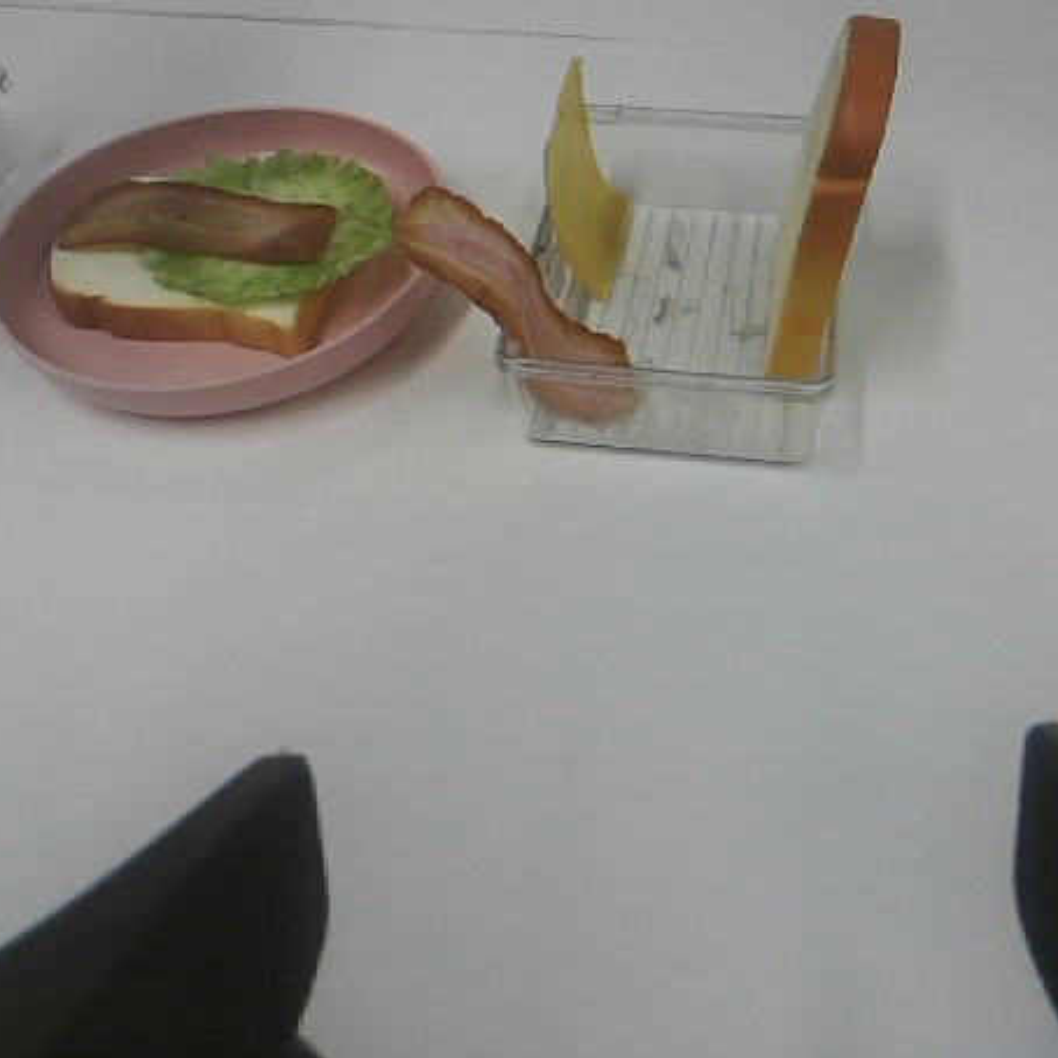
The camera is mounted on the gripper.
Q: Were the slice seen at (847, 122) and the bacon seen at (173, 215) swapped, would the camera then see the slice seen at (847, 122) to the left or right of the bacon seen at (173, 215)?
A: left
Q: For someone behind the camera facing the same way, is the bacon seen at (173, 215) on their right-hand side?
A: no
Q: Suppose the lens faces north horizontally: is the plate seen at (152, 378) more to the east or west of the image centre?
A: west
